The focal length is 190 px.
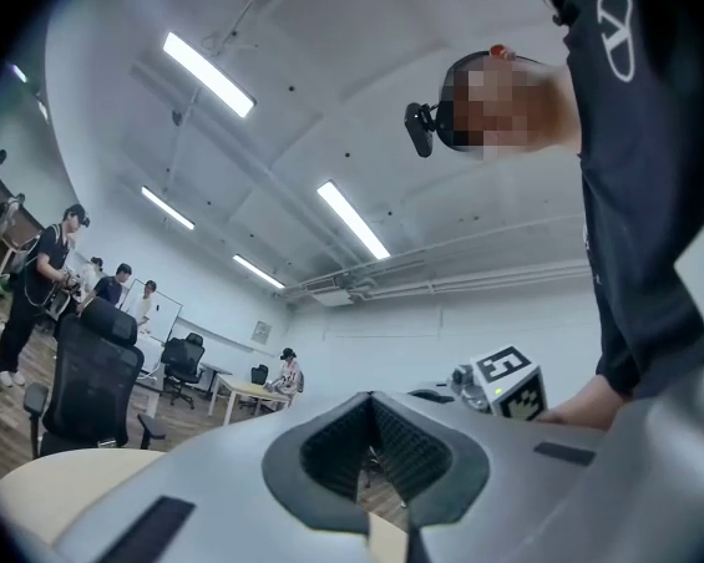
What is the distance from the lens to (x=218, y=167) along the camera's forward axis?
8.637 feet

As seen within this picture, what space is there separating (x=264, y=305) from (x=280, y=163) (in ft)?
12.620

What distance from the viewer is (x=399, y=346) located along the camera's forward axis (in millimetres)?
3118

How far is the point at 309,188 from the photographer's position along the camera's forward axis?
287.6cm

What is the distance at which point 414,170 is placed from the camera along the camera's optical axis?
7.603 feet

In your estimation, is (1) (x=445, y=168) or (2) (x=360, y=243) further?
(2) (x=360, y=243)

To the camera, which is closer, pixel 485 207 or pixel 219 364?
pixel 485 207

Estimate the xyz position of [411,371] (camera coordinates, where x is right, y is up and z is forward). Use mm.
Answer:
(968, -1473, 2753)

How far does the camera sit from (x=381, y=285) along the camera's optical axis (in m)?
3.707

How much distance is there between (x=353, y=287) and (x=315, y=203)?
1716 millimetres

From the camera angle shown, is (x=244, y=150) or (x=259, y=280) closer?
(x=244, y=150)

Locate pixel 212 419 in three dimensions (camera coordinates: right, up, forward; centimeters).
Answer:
(-240.1, -223.6, 228.9)

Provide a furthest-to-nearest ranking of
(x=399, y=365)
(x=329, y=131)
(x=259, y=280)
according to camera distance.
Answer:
(x=259, y=280) → (x=399, y=365) → (x=329, y=131)

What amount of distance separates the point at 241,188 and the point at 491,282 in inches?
170.20

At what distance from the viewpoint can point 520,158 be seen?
66.05 inches

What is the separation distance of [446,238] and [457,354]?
2004 mm

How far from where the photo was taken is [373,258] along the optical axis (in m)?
3.839

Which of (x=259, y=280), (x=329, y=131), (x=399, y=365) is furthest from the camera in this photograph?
(x=259, y=280)

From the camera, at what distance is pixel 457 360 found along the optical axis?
242.6 cm

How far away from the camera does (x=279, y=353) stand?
16.915 feet

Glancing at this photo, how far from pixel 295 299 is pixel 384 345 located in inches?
130.87

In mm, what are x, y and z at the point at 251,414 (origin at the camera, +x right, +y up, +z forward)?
(-2245, -2813, 3257)

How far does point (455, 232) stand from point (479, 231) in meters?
0.413
